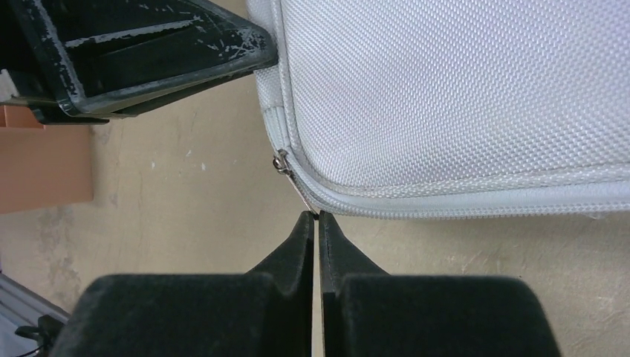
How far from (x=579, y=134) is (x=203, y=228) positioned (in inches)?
11.06

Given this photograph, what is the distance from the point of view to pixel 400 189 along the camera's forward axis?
0.120 meters

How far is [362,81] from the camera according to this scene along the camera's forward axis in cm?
12.6

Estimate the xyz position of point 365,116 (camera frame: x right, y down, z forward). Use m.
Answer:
(0.017, -0.027, 0.127)

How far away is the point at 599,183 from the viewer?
3.59 inches

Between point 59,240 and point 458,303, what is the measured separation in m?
0.550

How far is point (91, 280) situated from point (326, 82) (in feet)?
1.417

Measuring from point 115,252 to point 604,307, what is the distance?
43.9 cm

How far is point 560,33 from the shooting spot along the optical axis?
3.78 inches

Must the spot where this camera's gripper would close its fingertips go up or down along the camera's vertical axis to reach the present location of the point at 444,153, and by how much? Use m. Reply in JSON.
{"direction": "up", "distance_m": 0.026}

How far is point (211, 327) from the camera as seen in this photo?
31 mm

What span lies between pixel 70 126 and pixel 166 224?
0.534ft

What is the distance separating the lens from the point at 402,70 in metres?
0.118

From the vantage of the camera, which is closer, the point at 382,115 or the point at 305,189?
the point at 382,115

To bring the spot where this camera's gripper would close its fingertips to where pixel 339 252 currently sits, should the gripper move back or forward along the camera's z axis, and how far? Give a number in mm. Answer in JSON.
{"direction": "back", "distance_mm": 56}

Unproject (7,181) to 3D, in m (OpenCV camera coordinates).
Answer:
(-0.304, -0.002, 0.309)

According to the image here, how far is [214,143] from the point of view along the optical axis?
28.0cm

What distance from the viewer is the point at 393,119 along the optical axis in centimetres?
12.1

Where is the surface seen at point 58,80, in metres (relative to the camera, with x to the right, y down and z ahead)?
(-0.097, -0.038, 0.117)

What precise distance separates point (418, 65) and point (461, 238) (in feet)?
0.393

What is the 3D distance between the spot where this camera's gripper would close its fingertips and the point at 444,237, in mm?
94

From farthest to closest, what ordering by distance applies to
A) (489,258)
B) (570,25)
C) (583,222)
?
(489,258), (583,222), (570,25)

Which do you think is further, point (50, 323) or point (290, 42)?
point (50, 323)

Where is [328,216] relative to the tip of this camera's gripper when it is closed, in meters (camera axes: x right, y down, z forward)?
(0.005, -0.002, -0.016)

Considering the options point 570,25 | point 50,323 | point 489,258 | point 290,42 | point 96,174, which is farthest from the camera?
point 50,323

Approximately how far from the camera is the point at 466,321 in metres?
0.031
